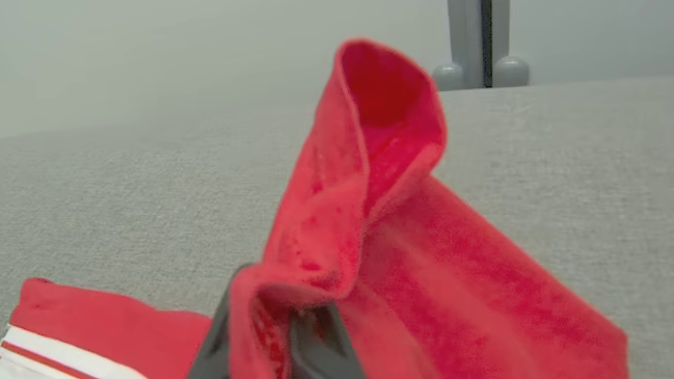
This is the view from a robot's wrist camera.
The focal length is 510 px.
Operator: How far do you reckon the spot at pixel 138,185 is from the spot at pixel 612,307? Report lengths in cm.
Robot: Roughly 30.4 cm.
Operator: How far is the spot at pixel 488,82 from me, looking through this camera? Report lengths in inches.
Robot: Roughly 26.8 in.
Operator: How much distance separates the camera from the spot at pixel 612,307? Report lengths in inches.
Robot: Roughly 8.1 in.
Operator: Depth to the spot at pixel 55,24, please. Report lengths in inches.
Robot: Roughly 30.1 in.
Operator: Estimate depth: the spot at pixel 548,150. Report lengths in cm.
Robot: Roughly 29.8 cm.
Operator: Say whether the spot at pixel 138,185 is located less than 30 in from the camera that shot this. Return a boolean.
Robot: True
